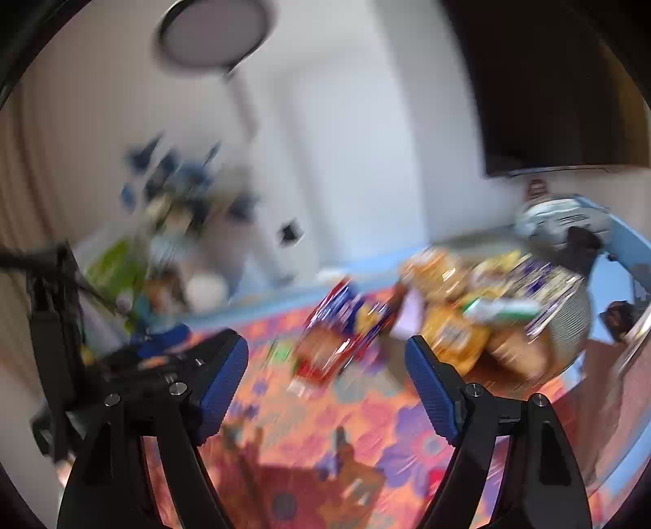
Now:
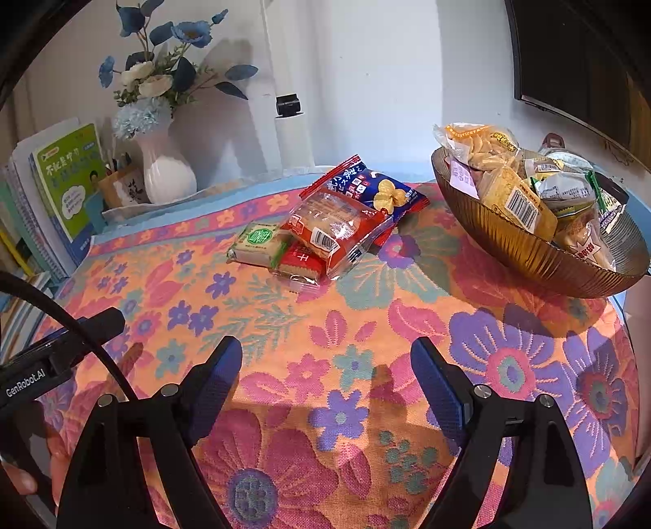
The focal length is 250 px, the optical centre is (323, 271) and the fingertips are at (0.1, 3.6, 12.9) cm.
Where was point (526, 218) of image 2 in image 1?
[457, 340]
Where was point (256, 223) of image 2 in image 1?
[279, 340]
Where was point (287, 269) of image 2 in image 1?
[300, 378]
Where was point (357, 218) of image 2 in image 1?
[342, 342]
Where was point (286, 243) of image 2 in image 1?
[298, 361]
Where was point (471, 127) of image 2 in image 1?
[427, 262]
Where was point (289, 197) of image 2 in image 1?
[298, 318]
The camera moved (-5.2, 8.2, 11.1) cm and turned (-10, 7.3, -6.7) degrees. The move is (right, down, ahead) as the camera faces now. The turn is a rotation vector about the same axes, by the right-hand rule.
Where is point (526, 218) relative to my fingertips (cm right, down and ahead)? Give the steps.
In image 1: (457, 340)
Lens distortion: too large to triangulate
Depth by eye: about 13.8 cm
Right of the camera: about 15.2 cm
Down from the camera: about -4.0 cm
From the fingertips = (right, down, depth) - fingertips = (15.2, -4.0, 13.8) - (0.1, 3.6, 12.9) = (15.1, -7.6, 0.9) cm
Between the fingers? no
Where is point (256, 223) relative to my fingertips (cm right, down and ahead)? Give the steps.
In image 1: (279, 340)
Lens distortion: too large to triangulate
Depth by eye: about 24.7 cm
Right of the camera: about -6.9 cm
Down from the camera: about -4.9 cm
From the fingertips = (right, down, depth) - fingertips = (-6.9, -4.9, 24.7) - (0.1, 3.6, 12.9) = (-7.0, -8.5, 11.8) cm
Between the fingers? no
